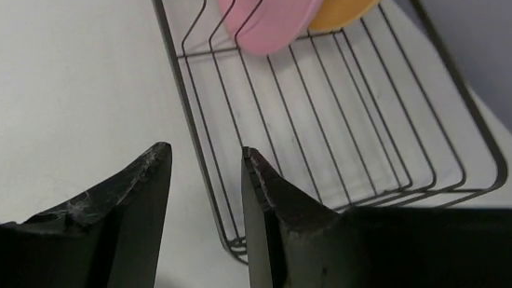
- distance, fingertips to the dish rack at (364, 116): 0.323 metres
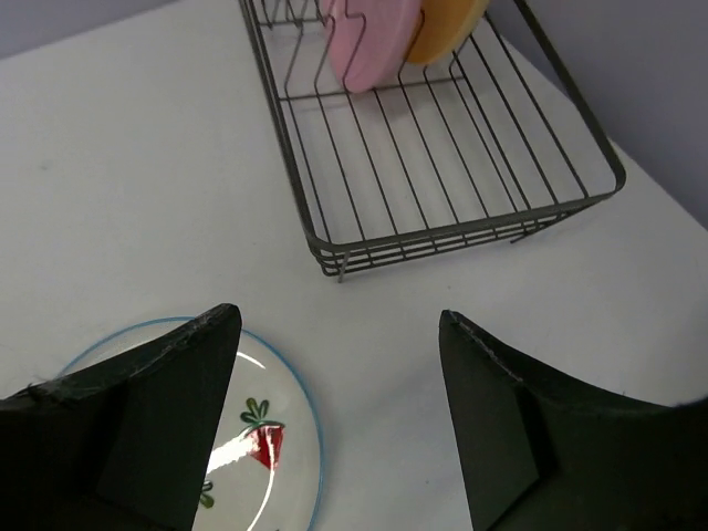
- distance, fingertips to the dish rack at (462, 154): 0.365 metres
